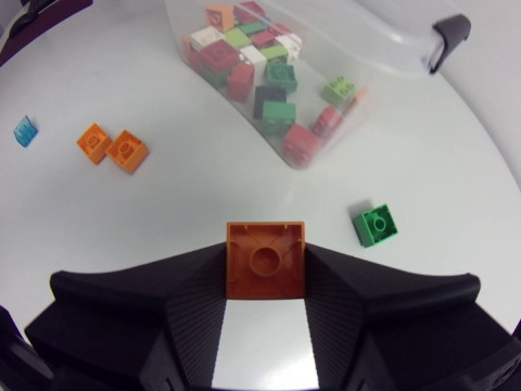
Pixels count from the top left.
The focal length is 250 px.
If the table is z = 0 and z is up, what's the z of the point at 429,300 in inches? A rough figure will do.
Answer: about 7 in
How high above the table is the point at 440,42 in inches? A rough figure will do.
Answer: about 7 in
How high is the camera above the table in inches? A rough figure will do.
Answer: about 8 in
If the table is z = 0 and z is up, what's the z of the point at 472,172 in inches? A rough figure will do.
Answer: about 0 in
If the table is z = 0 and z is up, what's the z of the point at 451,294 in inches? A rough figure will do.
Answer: about 7 in
